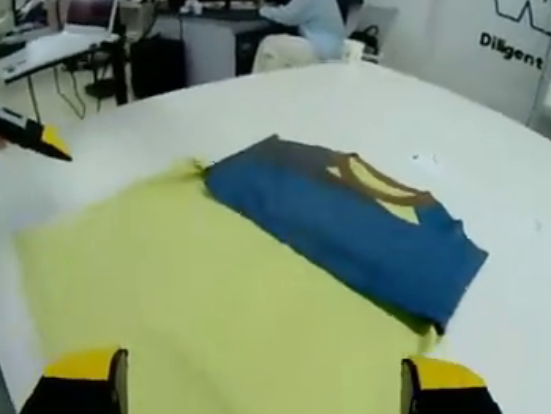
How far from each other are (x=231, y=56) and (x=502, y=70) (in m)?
1.994

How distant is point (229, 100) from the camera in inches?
24.97

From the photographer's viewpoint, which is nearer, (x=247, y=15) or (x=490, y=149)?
(x=490, y=149)

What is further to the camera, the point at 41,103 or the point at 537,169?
the point at 41,103

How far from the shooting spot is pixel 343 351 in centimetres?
23.4

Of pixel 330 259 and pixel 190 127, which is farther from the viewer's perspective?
pixel 190 127

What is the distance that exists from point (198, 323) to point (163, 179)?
0.671ft

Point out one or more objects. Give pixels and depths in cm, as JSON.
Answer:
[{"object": "template", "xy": [193, 331], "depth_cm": 23.7}, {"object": "garment", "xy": [343, 223], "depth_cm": 34.8}, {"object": "desk", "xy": [210, 49], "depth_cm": 214.6}]

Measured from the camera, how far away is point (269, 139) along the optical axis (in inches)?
19.14

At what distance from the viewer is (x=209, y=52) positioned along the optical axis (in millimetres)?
2178

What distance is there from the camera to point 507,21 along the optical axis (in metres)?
1.711

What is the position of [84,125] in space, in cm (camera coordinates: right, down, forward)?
(-34.2, -14.7, 51.7)

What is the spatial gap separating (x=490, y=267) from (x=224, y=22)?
85.32 inches

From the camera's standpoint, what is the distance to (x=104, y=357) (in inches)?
3.53

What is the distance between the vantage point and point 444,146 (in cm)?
56.0

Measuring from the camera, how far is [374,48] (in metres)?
1.893

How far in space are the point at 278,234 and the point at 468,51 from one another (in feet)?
8.375

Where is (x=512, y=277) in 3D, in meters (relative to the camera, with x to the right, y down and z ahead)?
(0.269, 0.079, 0.303)
